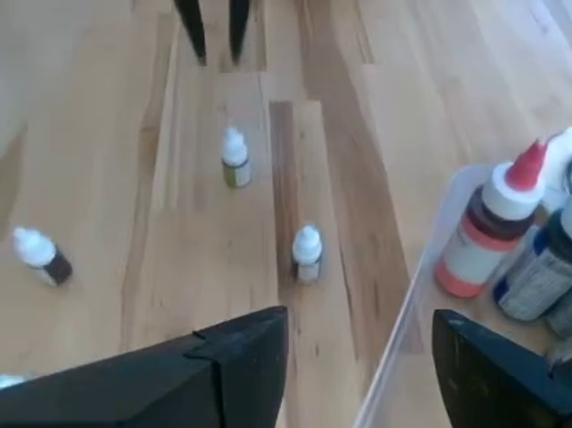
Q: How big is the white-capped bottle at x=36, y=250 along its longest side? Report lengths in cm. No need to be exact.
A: Around 4 centimeters.
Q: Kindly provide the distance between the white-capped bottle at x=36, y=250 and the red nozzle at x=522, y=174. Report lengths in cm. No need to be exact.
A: Around 26 centimeters.
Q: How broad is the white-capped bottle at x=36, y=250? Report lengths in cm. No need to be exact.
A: Around 2 centimeters.
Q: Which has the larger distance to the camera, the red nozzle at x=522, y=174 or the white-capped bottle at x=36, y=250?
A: The white-capped bottle.
